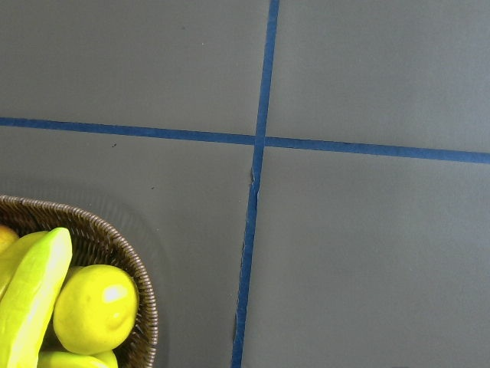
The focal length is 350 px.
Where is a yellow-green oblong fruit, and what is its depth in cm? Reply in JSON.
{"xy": [33, 290], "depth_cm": 29.0}
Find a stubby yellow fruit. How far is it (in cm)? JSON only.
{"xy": [96, 308], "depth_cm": 29.8}
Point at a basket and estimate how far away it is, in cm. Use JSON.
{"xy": [97, 243], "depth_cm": 36.6}
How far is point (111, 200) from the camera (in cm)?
38.4
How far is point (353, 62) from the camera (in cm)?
36.2
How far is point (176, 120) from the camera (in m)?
0.38
